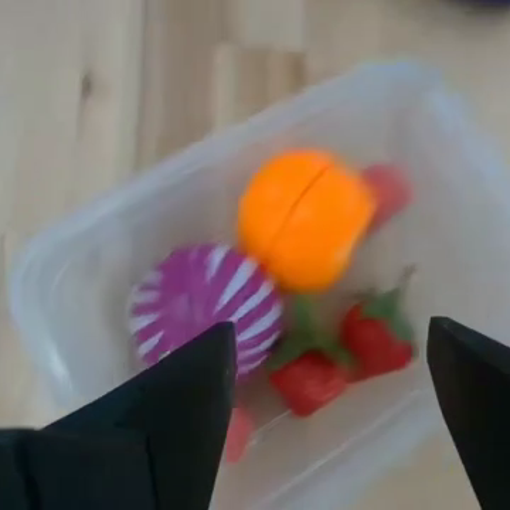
<question>What is the distance that the fingertips are from the strawberry at (376, 330)?</question>
<answer>about 7.3 centimetres</answer>
